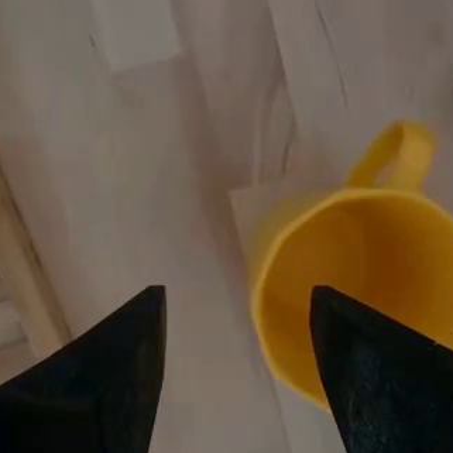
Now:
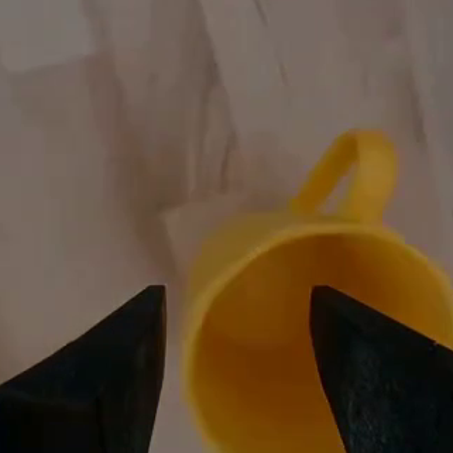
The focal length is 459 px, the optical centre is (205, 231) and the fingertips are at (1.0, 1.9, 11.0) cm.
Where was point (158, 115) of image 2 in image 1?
[231, 108]
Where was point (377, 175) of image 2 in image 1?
[418, 152]
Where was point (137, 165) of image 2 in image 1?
[211, 150]
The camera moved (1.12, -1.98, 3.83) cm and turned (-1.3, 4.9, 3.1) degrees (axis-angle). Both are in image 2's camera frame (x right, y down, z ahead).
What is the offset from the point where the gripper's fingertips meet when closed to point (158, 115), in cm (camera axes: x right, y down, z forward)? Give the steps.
Match in image 1: (231, 108)
Lens distortion: small
With the camera's turn undone = (231, 108) rotated by (1.3, -4.9, -3.1) degrees = (185, 97)
Disparity in x = 185 - 158 = 27 px
Pixels from centre = 185 - 205 = -20 px
Depth = (focal length × move right - pixels from centre × move ahead) / disparity = (459 × 1.12 - (-20) × 3.83) / 27 = (514.08 - (-76.6)) / 27 = 590.68 / 27 = 21.9 cm
Right of the camera = (x - centre x) × depth / focal length = (158 - 205) × 21.9 / 459 = -2.2 cm
Down from the camera = (y - centre y) × depth / focal length = (115 - 231) × 21.9 / 459 = -5.5 cm
From the fingertips = (right, down, depth) - fingertips = (-2.2, -5.5, 21.9) - (1.0, 1.9, 11.0) = (-3.2, -7.4, 10.9) cm
Would the fingertips close on that exact spot? no
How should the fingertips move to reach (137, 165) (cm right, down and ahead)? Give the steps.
Match in image 1: (211, 150)
Lens distortion: small
With the camera's turn undone = (211, 150) rotated by (1.3, -4.9, -3.1) degrees = (167, 140)
Disparity in x = 167 - 137 = 30 px
Pixels from centre = 167 - 205 = -38 px
Depth = (focal length × move right - pixels from centre × move ahead) / disparity = (459 × 1.12 - (-38) × 3.83) / 30 = (514.08 - (-145.54)) / 30 = 659.62 / 30 = 22.0 cm
Right of the camera = (x - centre x) × depth / focal length = (137 - 205) × 22.0 / 459 = -3.3 cm
Down from the camera = (y - centre y) × depth / focal length = (165 - 231) × 22.0 / 459 = -3.2 cm
From the fingertips = (right, down, depth) - fingertips = (-3.3, -3.2, 22.0) - (1.0, 1.9, 11.0) = (-4.3, -5.1, 11.0) cm
Would the fingertips close on that exact spot? no
